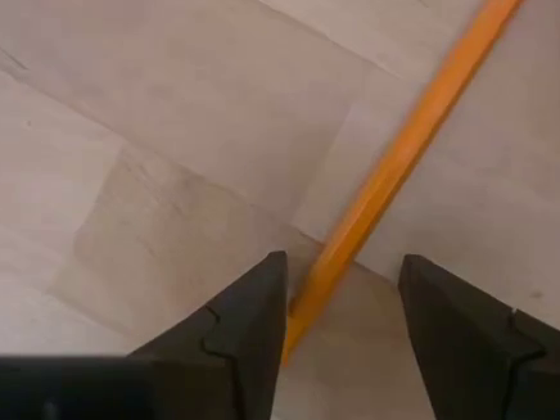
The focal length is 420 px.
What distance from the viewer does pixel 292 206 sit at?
0.343 feet

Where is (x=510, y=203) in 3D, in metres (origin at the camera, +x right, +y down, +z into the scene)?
(0.058, -0.002, 0.101)

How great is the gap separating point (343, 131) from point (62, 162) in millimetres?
71

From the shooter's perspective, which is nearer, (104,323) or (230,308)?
(230,308)

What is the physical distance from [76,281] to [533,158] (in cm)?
12.0

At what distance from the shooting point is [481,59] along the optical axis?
97 millimetres

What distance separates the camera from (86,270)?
10.9 cm

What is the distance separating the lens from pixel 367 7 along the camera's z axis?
0.326 feet

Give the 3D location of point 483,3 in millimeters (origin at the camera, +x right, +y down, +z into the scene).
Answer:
(50, -51, 97)

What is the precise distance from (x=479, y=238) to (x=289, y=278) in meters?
0.049

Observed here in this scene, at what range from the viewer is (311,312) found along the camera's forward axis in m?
0.105

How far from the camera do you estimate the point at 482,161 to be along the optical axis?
0.330 ft

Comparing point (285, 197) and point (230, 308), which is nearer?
point (230, 308)

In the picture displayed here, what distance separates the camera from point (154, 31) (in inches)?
4.05

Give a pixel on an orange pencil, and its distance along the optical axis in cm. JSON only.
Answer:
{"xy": [412, 144], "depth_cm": 9.9}

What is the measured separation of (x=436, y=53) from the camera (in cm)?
9.9

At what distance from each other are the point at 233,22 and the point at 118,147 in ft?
0.137
